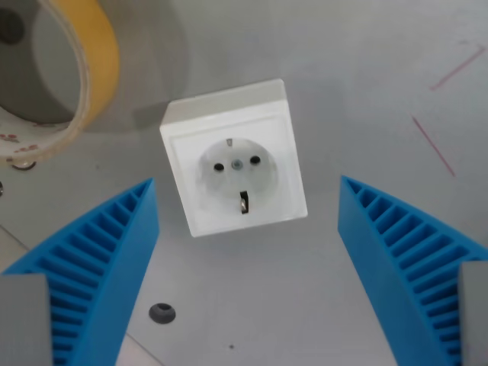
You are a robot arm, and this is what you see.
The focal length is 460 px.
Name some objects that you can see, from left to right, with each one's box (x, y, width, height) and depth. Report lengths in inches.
yellow tape roll: [0, 0, 120, 164], 8.2 in
white power socket: [160, 80, 147, 156], 9.2 in

